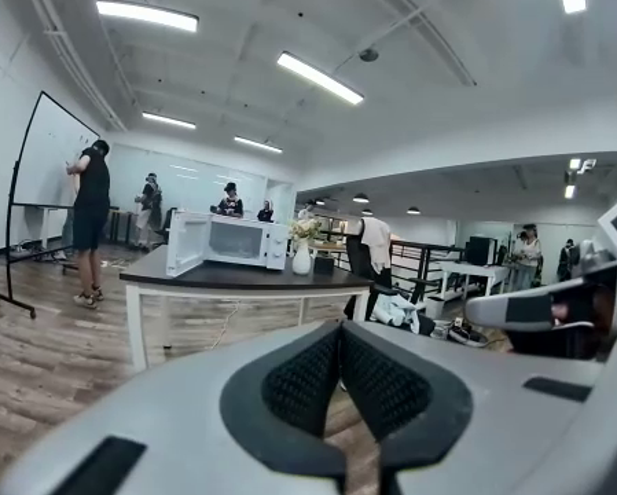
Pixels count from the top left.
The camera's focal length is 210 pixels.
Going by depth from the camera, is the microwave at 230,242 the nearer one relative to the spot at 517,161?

yes

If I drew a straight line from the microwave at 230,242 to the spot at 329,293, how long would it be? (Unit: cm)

61.1 cm

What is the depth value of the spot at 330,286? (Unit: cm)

105.7 cm

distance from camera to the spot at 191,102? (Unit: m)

4.106 m

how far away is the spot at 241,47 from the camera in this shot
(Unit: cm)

251.1 cm

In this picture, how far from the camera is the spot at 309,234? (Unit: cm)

114.5 cm

